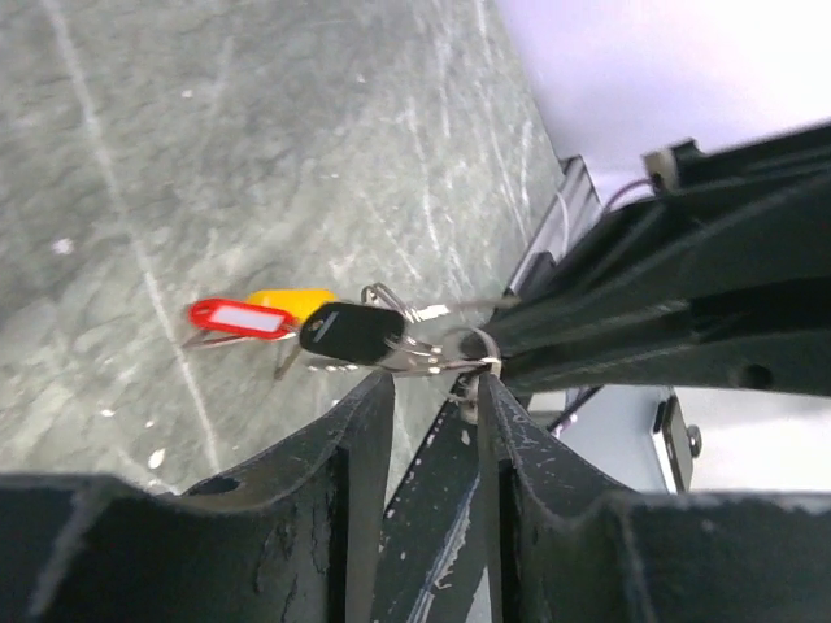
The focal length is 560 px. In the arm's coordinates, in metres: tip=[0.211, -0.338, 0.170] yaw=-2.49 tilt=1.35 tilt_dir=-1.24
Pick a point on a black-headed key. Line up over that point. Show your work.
Black-headed key: at (353, 331)
Where the gripper would land: (141, 414)
Error right in the picture ~ 0.013 m
Error up in the picture ~ 0.023 m
Picture right, in the arm's axes = (cos(yaw), sin(yaw)) = (cos(-2.49), sin(-2.49)) = (-0.795, -0.606)
Picture up, in the arm's axes = (-sin(yaw), cos(yaw)) = (0.606, -0.795)
Move = error right * picture right + error up * picture up = 0.013 * (-0.795, -0.606) + 0.023 * (0.606, -0.795) = (0.004, -0.026) m
Target = tip + move = (0.211, -0.338) + (0.004, -0.026) = (0.215, -0.364) m
Length of the move = sqrt(0.004**2 + (-0.026)**2) = 0.026 m
Lined up already (within 0.02 m)? 0.026 >= 0.02, so no
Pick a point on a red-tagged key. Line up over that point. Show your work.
Red-tagged key: at (218, 314)
Where the gripper would land: (141, 414)
Error right in the picture ~ 0.021 m
Error up in the picture ~ 0.047 m
Picture right, in the arm's axes = (cos(yaw), sin(yaw)) = (cos(-2.49), sin(-2.49)) = (-0.795, -0.606)
Picture up, in the arm's axes = (-sin(yaw), cos(yaw)) = (0.606, -0.795)
Move = error right * picture right + error up * picture up = 0.021 * (-0.795, -0.606) + 0.047 * (0.606, -0.795) = (0.012, -0.050) m
Target = tip + move = (0.211, -0.338) + (0.012, -0.050) = (0.223, -0.388) m
Length of the move = sqrt(0.012**2 + (-0.050)**2) = 0.051 m
Lined up already (within 0.02 m)? 0.051 >= 0.02, so no
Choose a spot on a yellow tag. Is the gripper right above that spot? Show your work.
Yellow tag: at (287, 304)
Where the gripper would land: (141, 414)
Error right in the picture ~ 0.047 m
Error up in the picture ~ 0.056 m
Picture right, in the arm's axes = (cos(yaw), sin(yaw)) = (cos(-2.49), sin(-2.49)) = (-0.795, -0.606)
Picture up, in the arm's axes = (-sin(yaw), cos(yaw)) = (0.606, -0.795)
Move = error right * picture right + error up * picture up = 0.047 * (-0.795, -0.606) + 0.056 * (0.606, -0.795) = (-0.003, -0.073) m
Target = tip + move = (0.211, -0.338) + (-0.003, -0.073) = (0.208, -0.411) m
Length of the move = sqrt((-0.003)**2 + (-0.073)**2) = 0.073 m
Lined up (within 0.02 m)? 0.073 >= 0.02, so no
